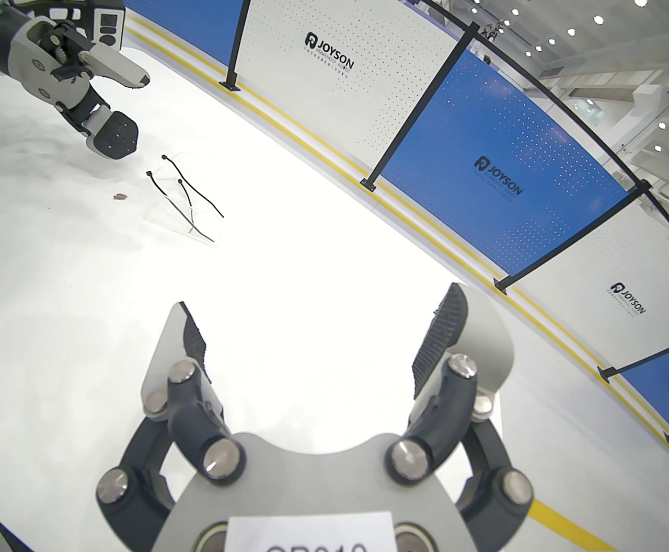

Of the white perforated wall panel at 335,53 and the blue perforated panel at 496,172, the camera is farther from the blue perforated panel.
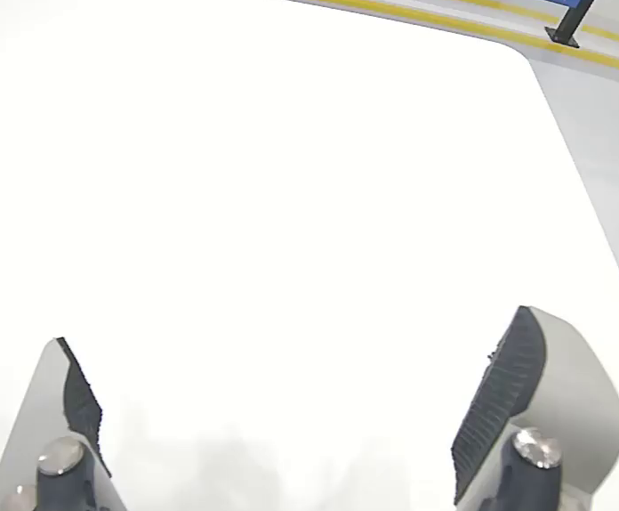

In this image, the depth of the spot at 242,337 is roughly 0.7 ft.
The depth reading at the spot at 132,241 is 0.8 ft.
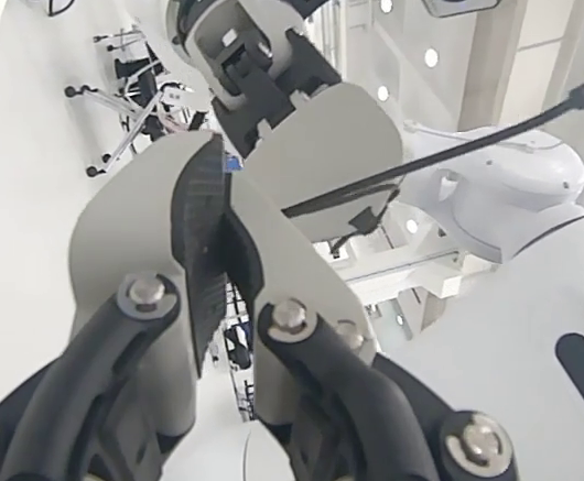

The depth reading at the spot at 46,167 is 7.1 ft.
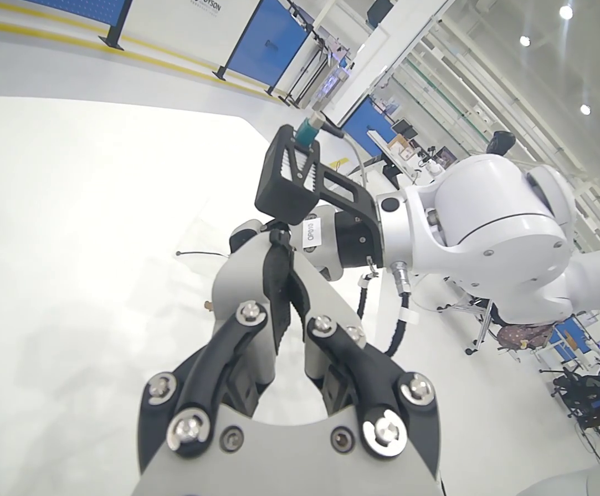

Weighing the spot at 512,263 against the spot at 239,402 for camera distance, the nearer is the spot at 239,402.
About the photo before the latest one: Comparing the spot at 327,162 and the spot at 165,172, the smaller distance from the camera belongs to the spot at 165,172.
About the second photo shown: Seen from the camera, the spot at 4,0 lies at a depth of 1.2 ft.
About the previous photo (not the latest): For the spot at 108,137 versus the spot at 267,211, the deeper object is the spot at 108,137.
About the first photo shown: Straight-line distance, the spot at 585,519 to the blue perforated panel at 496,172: 6.7 ft.
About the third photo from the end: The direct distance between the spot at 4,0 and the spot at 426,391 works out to 1.5 ft.
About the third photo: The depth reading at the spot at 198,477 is 1.4 ft.
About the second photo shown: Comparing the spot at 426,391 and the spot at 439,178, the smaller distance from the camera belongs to the spot at 426,391.
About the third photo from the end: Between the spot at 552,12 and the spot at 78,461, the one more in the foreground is the spot at 78,461.
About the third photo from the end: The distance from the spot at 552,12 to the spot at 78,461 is 8.4 ft.
